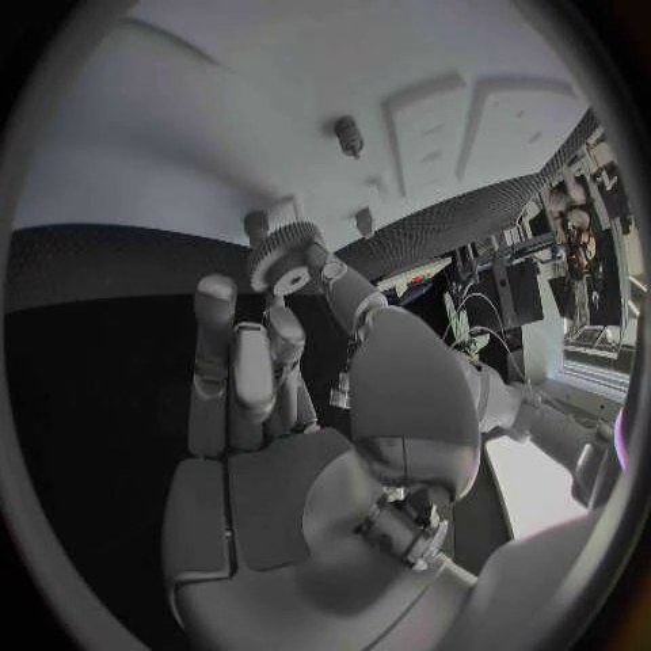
1. Farther one, the surface at [376, 244] or the surface at [277, 239]? Reply in plain English.
The surface at [376, 244] is further away.
2. Farther one, the surface at [387, 252] or the surface at [331, 262]? Reply in plain English.
The surface at [387, 252] is further away.
3. Farther one, the surface at [280, 130] or the surface at [259, 197]? Reply in plain English.
The surface at [259, 197] is further away.
